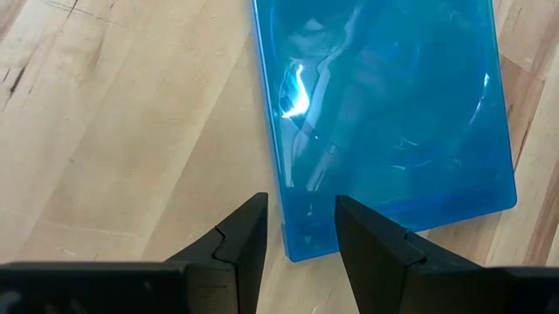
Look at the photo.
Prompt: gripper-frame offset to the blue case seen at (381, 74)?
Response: 4.1 cm right, 4.7 cm up, 5.6 cm forward

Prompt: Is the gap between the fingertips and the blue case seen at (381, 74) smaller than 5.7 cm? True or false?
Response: False

